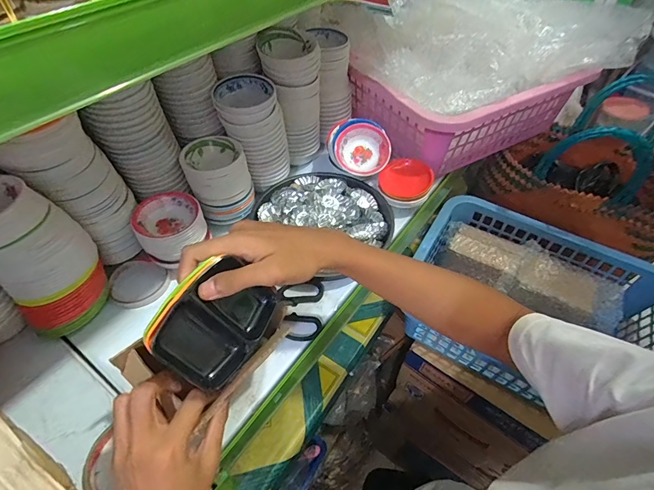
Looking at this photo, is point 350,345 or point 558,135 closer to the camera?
point 350,345

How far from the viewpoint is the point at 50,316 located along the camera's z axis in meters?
0.458

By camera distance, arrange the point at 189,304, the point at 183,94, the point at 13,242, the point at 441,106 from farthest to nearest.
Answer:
the point at 441,106, the point at 183,94, the point at 13,242, the point at 189,304

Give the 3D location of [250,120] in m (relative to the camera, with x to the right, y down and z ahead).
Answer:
(-0.110, -0.179, 0.526)

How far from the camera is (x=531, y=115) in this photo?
26.24 inches

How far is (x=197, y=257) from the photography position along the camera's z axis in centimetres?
31.8

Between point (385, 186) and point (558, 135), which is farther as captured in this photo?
point (558, 135)

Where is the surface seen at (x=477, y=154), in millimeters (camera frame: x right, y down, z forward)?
(276, -167, 670)

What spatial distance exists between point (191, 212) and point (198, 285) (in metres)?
0.238

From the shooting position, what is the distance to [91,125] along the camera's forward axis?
444 millimetres

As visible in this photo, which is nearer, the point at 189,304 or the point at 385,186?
the point at 189,304

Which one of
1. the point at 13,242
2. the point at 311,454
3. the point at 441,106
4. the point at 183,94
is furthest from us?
the point at 311,454

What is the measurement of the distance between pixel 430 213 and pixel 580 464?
538 mm

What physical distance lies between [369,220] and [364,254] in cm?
21.4

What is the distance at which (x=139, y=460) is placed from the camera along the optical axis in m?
0.273

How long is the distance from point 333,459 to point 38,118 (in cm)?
96.3

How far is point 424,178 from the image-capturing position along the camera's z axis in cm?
60.5

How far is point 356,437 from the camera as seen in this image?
1005 mm

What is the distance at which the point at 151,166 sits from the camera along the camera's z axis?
1.659 feet

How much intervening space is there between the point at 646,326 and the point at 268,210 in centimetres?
66.8

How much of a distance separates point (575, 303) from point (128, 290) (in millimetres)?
729

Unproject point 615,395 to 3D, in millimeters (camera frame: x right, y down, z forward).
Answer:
(212, 111, 269)

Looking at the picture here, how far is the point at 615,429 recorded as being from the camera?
10.43 inches
